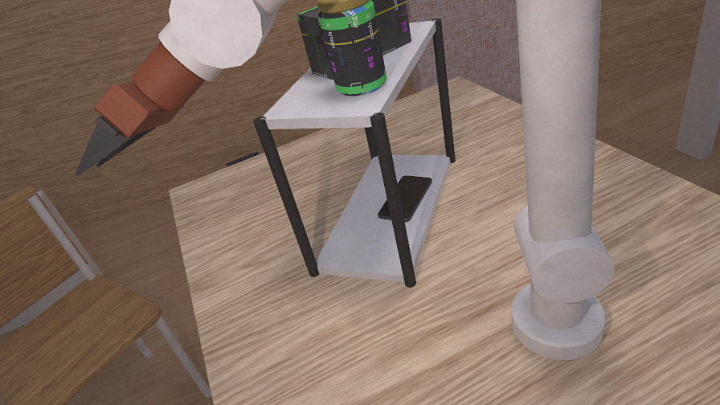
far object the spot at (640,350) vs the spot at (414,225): The spot at (414,225).
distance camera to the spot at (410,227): 900 mm.
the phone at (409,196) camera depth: 964 mm.
